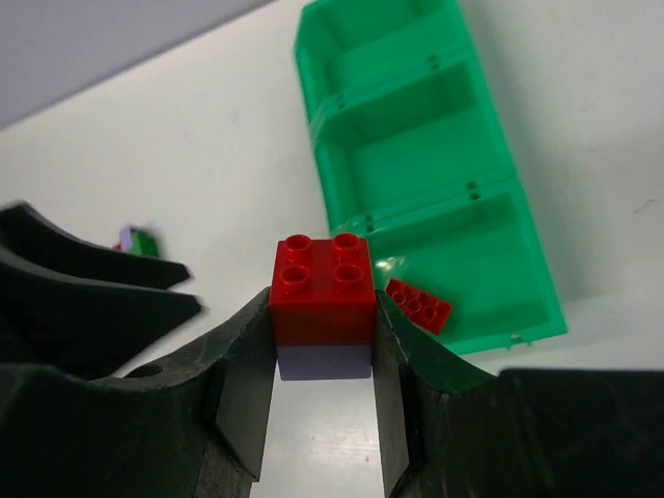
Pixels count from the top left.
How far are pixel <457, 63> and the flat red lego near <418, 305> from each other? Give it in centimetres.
The segment joining pixel <457, 63> and the flat red lego near <418, 305> has a length of 20.9 cm.
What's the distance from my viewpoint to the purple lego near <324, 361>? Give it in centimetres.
Looking through the camera, the purple lego near <324, 361> is about 13.7 cm away.
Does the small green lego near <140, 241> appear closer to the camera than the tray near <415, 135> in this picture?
no
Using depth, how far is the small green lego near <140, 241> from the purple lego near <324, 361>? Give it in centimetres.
The direct distance between the small green lego near <140, 241> and the purple lego near <324, 361> works out to 46.1 cm.
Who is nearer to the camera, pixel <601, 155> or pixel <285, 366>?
Comparing pixel <601, 155> and pixel <285, 366>, the smaller distance from the camera belongs to pixel <285, 366>.
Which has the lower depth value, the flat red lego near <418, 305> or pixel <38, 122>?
Comparing the flat red lego near <418, 305> with pixel <38, 122>, the nearer to the camera is the flat red lego near <418, 305>.
